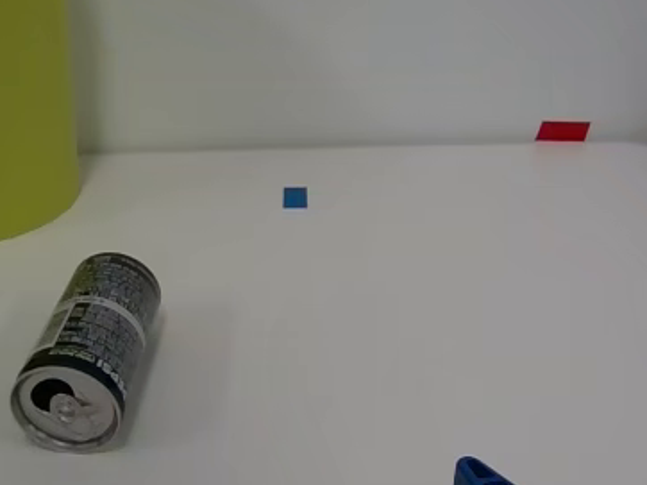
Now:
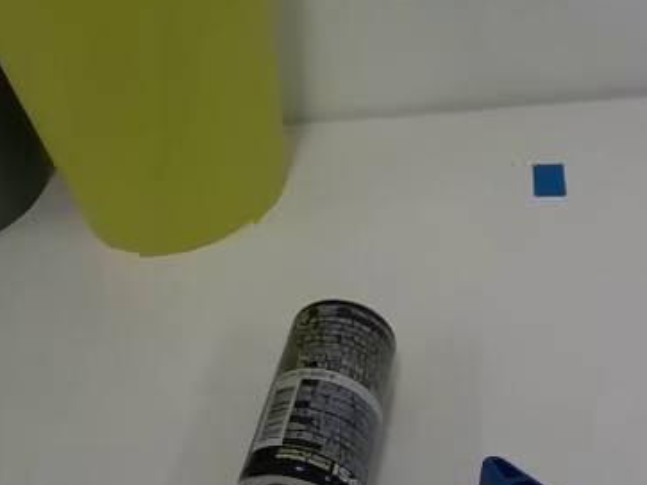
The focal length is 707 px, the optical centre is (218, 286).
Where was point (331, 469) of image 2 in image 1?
[96, 362]
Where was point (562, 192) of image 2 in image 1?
[304, 206]
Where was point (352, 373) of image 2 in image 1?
[119, 300]
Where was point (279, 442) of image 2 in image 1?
[52, 345]
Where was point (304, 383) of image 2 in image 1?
[77, 306]
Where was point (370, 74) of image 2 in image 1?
[156, 115]
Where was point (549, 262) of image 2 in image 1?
[290, 251]
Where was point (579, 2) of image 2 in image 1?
[318, 68]
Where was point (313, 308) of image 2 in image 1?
[90, 259]
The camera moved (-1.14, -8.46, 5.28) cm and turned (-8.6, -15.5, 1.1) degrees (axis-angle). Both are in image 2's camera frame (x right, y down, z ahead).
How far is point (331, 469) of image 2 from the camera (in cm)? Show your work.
Same point in image 1: (96, 362)
Lens distortion: small
Without the rotation = (96, 362) rotated by (8.6, 15.5, -1.1) degrees = (290, 255)
Parallax in y = 255 - 469 = -214 px
Pixels from centre = 255 - 286 = -31 px
Depth = (focal length * move down - pixels from centre * move ahead) / parallax = (707 * (-8.46) - (-31) * 5.28) / (-214) = (-5981.22 - (-163.68)) / (-214) = -5817.54 / (-214) = 27.2 cm
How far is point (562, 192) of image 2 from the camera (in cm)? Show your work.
Same point in image 1: (304, 206)
Lens distortion: small
Without the rotation = (304, 206) rotated by (8.6, 15.5, -1.1) degrees = (513, 81)
Parallax in y = 81 - 192 = -111 px
Pixels from centre = 81 - 286 = -205 px
Depth = (focal length * move down - pixels from centre * move ahead) / parallax = (707 * (-8.46) - (-205) * 5.28) / (-111) = (-5981.22 - (-1082.4)) / (-111) = -4898.82 / (-111) = 44.1 cm
